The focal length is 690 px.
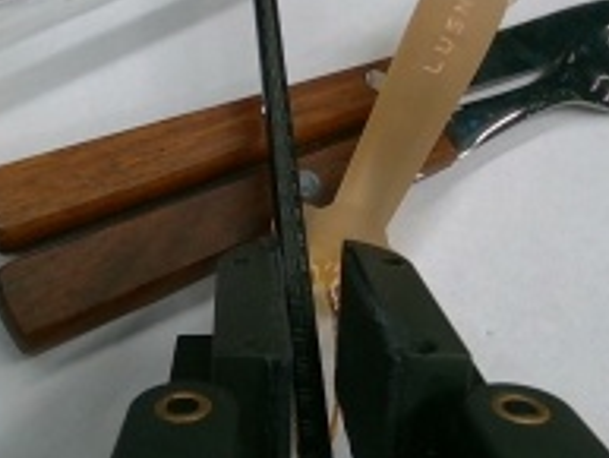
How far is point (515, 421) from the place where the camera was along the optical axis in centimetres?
6.9

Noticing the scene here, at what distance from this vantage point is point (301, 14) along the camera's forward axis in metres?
0.18

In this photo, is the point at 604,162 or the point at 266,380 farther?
the point at 604,162

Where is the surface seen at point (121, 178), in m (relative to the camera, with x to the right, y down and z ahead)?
(-0.035, -0.009, 0.127)

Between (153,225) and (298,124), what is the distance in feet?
0.12

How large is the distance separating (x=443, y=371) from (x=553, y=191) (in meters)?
0.10

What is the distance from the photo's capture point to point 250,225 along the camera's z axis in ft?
0.42

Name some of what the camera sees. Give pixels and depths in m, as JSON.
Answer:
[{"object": "thin black chopstick", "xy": [276, 115], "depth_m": 0.135}, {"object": "pale plastic spoon", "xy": [427, 80], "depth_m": 0.128}, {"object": "wooden-handled fork", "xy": [591, 67], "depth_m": 0.182}]

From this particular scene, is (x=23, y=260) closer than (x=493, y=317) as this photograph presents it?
Yes

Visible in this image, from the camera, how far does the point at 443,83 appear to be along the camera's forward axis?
0.13 metres

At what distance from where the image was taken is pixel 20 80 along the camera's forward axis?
0.15m

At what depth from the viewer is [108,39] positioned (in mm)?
163

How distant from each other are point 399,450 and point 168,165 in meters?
0.08

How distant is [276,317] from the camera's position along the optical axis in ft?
0.27

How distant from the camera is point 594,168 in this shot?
0.559 feet

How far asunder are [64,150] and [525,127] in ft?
0.36

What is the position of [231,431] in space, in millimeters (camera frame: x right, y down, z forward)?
(-7, 20, 65)

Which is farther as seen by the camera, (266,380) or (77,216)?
(77,216)
